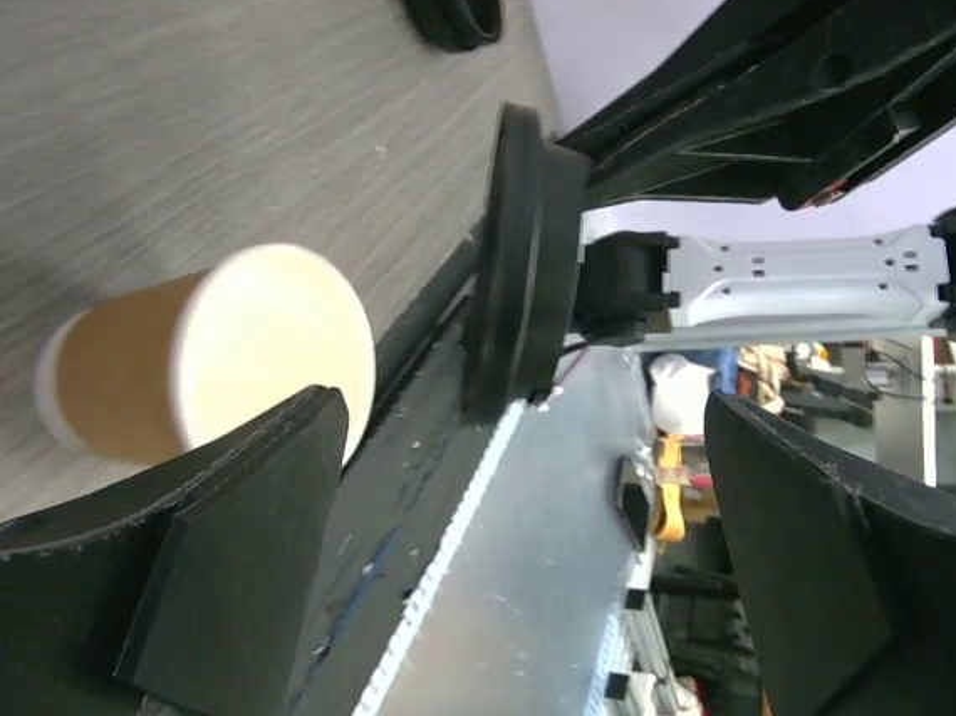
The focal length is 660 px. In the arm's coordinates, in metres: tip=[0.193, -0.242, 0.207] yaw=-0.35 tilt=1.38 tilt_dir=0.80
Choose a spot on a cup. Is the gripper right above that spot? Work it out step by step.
Cup: at (158, 371)
Spot straight below the gripper: (176, 416)
Gap right in the image ≈ -0.009 m
Gap up in the image ≈ 0.013 m
Image right, in the arm's axes = (cos(yaw), sin(yaw)) = (cos(-0.35), sin(-0.35)) = (0.939, -0.343)
Image up, in the arm's axes = (-sin(yaw), cos(yaw)) = (0.343, 0.939)
Move = gap right × image right + gap up × image up = -0.009 × (0.939, -0.343) + 0.013 × (0.343, 0.939) = (-0.004, 0.015) m
New position = tip + move = (0.193, -0.242) + (-0.004, 0.015) = (0.189, -0.227) m
Length of the move = √((-0.004)² + 0.015²) = 0.016 m
Lined up (within 0.02 m)? 0.016 < 0.02, so yes
